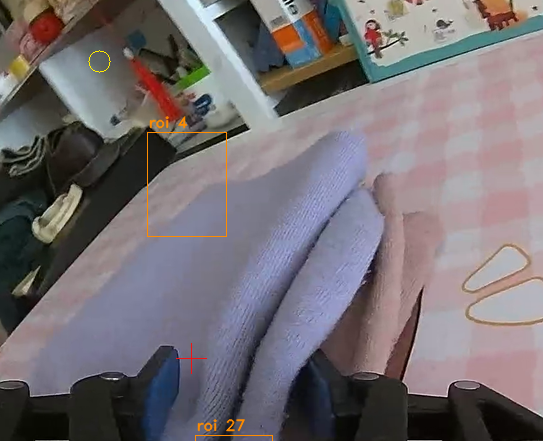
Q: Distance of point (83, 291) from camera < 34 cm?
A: No.
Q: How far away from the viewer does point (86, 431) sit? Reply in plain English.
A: Point (86, 431) sits 7 cm from the camera.
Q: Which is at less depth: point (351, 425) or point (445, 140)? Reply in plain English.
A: When point (351, 425) and point (445, 140) are compared by distance to the camera, the closer is point (351, 425).
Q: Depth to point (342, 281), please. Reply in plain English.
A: The camera is separated from point (342, 281) by 14 cm.
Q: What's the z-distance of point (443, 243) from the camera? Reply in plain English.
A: From the viewpoint of this photo, point (443, 243) is 22 cm away.
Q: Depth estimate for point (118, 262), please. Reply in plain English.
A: Point (118, 262) is at a depth of 47 cm.
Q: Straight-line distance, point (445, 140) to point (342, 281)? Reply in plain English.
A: As the crow flies, point (445, 140) to point (342, 281) is 20 cm.
